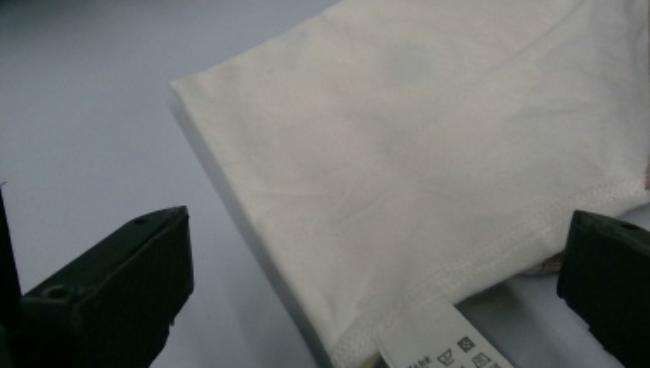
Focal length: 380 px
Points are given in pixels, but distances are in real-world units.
Q1. Determine the distance from the point at (289, 327) to the point at (293, 144).
A1. I get 6.2 cm.

Q2. what depth is the point at (484, 351) at
A2. Its depth is about 7.5 cm.

Q3. Tell me the distance from the viewpoint to the point at (293, 144).
A3. The point at (293, 144) sits about 13.7 cm away.

